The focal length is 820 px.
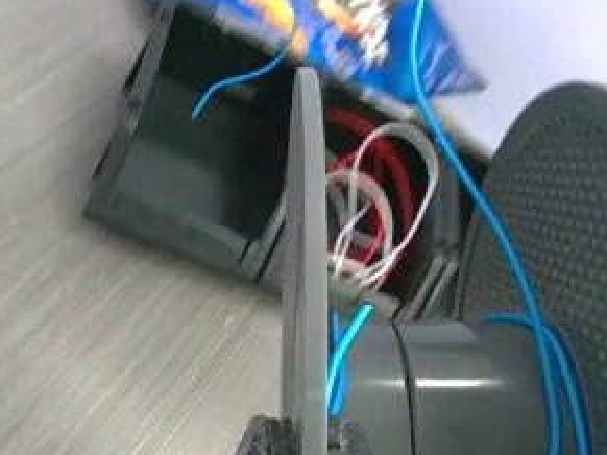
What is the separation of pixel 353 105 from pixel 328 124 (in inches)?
0.95

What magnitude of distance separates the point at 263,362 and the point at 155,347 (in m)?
0.08

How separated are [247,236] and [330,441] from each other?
0.49 m

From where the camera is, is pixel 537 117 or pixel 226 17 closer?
pixel 537 117

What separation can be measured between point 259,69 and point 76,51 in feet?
0.45

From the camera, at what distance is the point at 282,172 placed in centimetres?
66.3

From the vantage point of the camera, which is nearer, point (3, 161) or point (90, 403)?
point (90, 403)

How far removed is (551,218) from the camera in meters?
0.20

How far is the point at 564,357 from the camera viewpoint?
176 mm

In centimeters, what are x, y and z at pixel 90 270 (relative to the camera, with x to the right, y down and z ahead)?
(-13.8, 2.9, 53.7)

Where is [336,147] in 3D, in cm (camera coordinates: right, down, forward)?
(2.7, -6.2, 65.9)

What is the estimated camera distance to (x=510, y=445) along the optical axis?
0.555 feet

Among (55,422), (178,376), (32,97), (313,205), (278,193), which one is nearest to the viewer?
(313,205)

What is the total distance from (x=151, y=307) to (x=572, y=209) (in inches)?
15.55

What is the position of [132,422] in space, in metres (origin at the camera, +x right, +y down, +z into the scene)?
(-0.104, 0.119, 0.490)

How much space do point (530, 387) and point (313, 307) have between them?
0.07 metres

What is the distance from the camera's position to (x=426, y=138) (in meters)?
0.66

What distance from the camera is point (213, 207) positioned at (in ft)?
2.01

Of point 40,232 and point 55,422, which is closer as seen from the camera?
point 55,422

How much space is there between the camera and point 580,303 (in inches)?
6.96

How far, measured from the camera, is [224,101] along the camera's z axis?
2.186 feet

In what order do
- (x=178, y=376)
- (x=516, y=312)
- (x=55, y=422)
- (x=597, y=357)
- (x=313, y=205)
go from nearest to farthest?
(x=313, y=205)
(x=597, y=357)
(x=516, y=312)
(x=55, y=422)
(x=178, y=376)

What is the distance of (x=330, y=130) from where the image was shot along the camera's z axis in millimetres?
657
